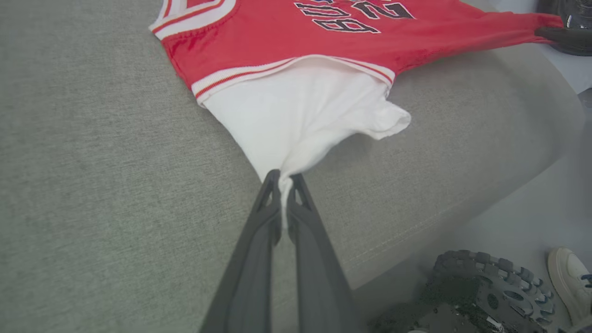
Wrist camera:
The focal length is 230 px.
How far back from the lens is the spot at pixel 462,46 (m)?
0.249 m.

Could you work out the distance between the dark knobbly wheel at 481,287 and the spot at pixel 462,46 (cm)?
41.1 cm.

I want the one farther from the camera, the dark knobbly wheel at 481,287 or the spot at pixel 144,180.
The dark knobbly wheel at 481,287.

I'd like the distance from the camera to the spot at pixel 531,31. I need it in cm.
26.9 cm.

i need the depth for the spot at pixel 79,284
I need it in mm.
124 mm.

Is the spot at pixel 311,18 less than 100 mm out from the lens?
No.

